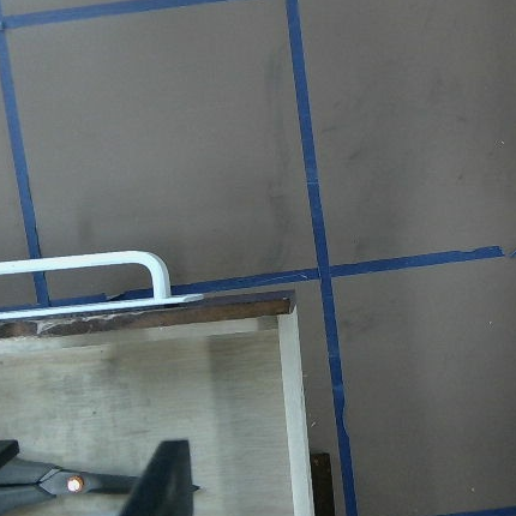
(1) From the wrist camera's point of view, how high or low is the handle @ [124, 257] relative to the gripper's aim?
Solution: The up/down offset of the handle @ [124, 257] from the tool axis, in the gripper's frame, is 35mm up.
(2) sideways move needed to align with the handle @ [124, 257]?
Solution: The left-right offset of the handle @ [124, 257] with respect to the end effector is 126mm left.
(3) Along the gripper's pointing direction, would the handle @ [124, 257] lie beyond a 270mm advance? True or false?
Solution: false
